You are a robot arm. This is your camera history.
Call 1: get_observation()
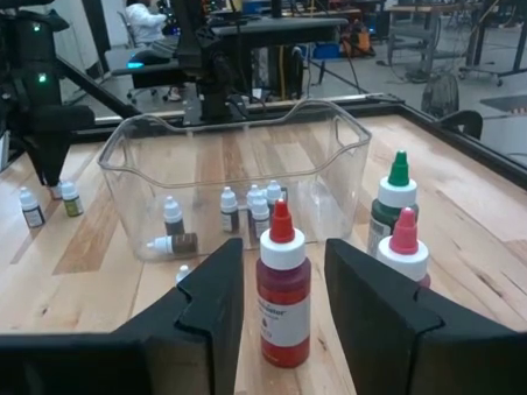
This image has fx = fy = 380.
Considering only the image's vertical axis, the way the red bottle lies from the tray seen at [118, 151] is down.
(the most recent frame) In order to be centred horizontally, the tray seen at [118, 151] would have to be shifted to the right.
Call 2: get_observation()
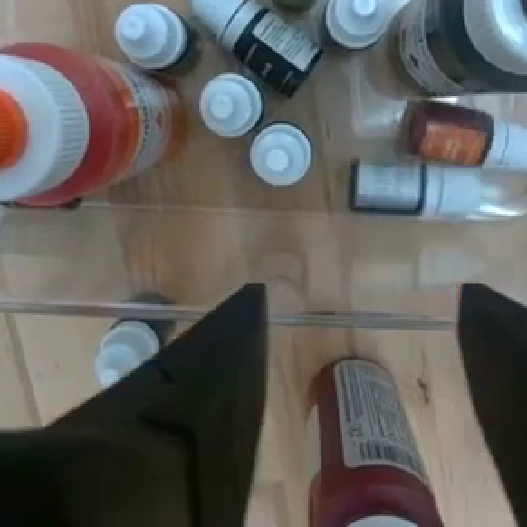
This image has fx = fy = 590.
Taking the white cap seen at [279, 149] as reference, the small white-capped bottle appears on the left side in the photo.
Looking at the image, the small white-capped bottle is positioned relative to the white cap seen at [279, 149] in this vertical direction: up.
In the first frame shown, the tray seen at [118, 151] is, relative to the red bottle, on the left.
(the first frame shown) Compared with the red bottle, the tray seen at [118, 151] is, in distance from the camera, farther.
